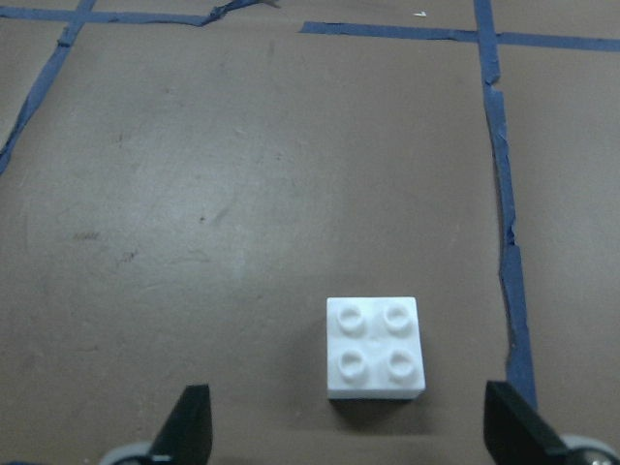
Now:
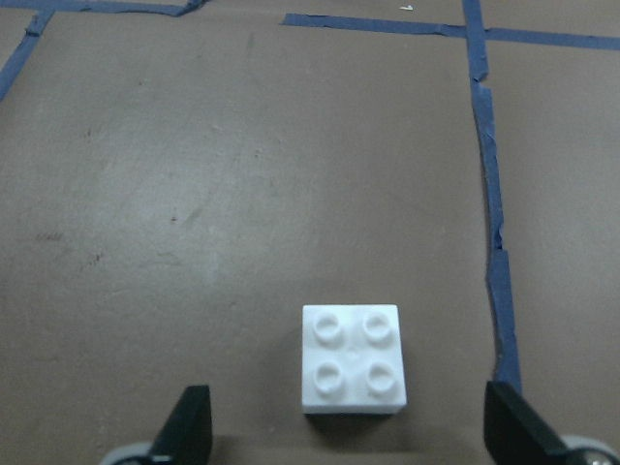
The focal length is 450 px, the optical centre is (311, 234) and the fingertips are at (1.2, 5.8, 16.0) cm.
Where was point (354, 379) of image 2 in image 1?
[376, 365]
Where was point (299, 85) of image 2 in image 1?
[318, 91]
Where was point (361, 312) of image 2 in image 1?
[382, 304]
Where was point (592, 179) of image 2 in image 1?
[601, 178]
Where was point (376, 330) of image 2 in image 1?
[396, 321]
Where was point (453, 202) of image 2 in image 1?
[467, 201]
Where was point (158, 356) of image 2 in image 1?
[191, 345]
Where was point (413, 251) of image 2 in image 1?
[429, 247]
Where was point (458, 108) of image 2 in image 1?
[471, 110]
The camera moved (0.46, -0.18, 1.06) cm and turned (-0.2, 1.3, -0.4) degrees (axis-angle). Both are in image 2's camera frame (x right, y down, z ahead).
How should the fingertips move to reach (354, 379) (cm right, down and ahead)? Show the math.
In image 1: (376, 365)
Lens distortion: small
With the camera's turn undone = (376, 365) rotated by (0.2, -1.3, 0.4) degrees = (365, 363)
Parallax in y = 363 - 379 = -16 px
Pixels from centre = 363 - 234 = 129 px
Depth = (focal length · move down - pixels from centre · move ahead) / parallax = (450 · (-0.18) - 129 · 1.06) / (-16) = (-81 - 136.74) / (-16) = -217.74 / (-16) = 13.6 cm
Right of the camera = (x - centre x) · depth / focal length = (354 - 311) · 13.6 / 450 = 1.3 cm
Down from the camera = (y - centre y) · depth / focal length = (379 - 234) · 13.6 / 450 = 4.4 cm
Offset = (right, down, depth) - fingertips = (1.3, 4.4, 13.6) - (1.2, 5.8, 16.0) = (0.1, -1.4, -2.4) cm
Is that point where the fingertips would close? maybe
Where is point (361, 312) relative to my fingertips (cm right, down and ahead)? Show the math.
In image 1: (382, 304)
Lens distortion: small
With the camera's turn undone = (382, 304) rotated by (0.2, -1.3, 0.4) degrees = (371, 303)
Parallax in x = 371 - 361 = 10 px
Pixels from centre = 371 - 311 = 60 px
Depth = (focal length · move right - pixels from centre · move ahead) / parallax = (450 · 0.46 - 60 · 1.06) / 10 = (207 - 63.6) / 10 = 143.4 / 10 = 14.3 cm
Right of the camera = (x - centre x) · depth / focal length = (361 - 311) · 14.3 / 450 = 1.6 cm
Down from the camera = (y - centre y) · depth / focal length = (312 - 234) · 14.3 / 450 = 2.5 cm
Offset = (right, down, depth) - fingertips = (1.6, 2.5, 14.3) - (1.2, 5.8, 16.0) = (0.4, -3.3, -1.7) cm
Is that point where the fingertips would close? no
